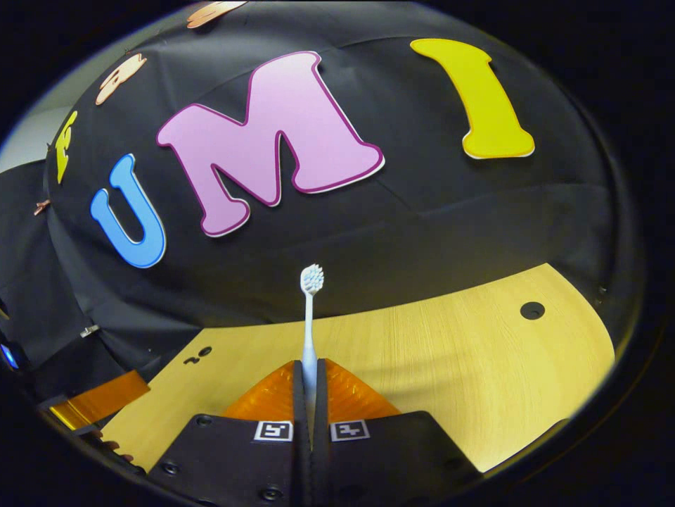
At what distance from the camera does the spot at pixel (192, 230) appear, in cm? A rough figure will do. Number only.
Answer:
39
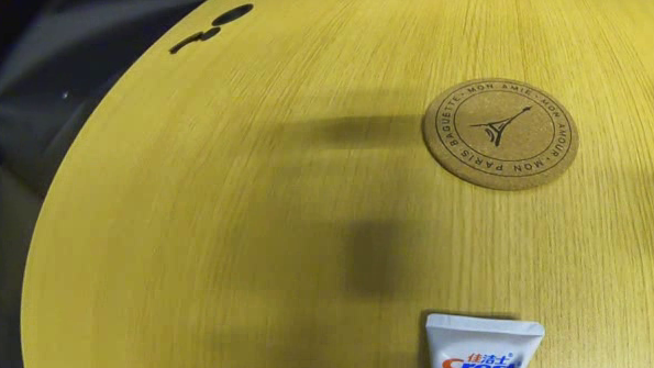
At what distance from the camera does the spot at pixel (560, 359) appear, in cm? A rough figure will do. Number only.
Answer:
11
